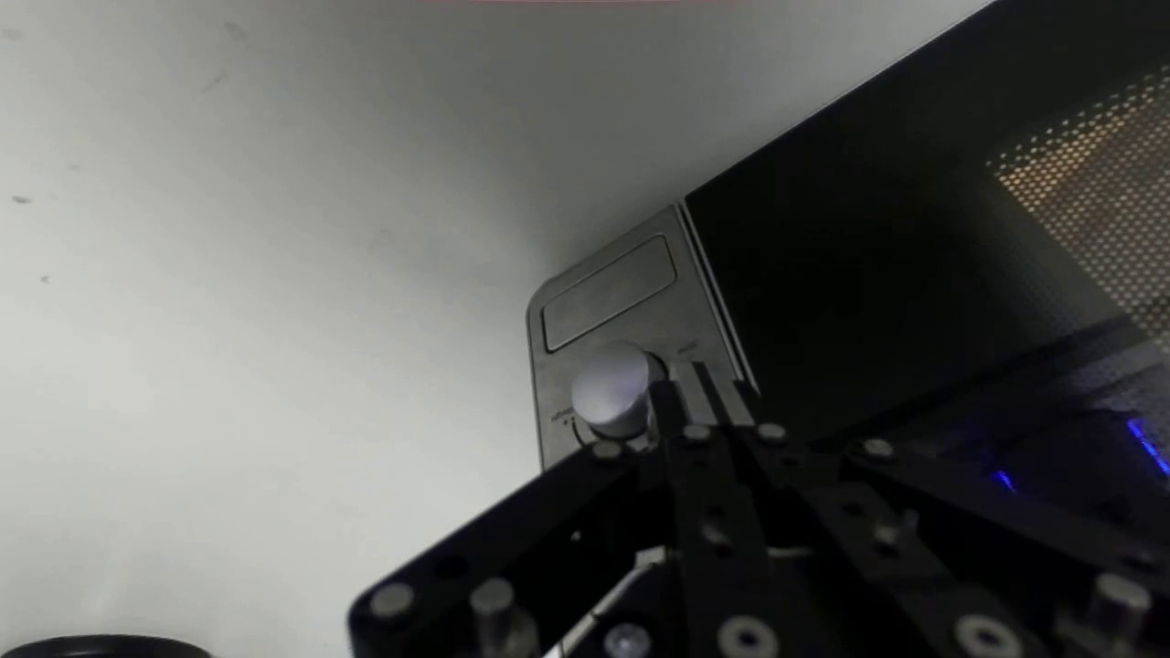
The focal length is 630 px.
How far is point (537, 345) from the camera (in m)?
0.25
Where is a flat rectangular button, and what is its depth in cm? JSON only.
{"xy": [611, 293], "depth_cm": 24.0}
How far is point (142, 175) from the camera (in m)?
0.22
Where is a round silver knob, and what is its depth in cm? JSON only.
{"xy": [611, 389], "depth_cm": 20.3}
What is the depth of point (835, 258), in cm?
19.2
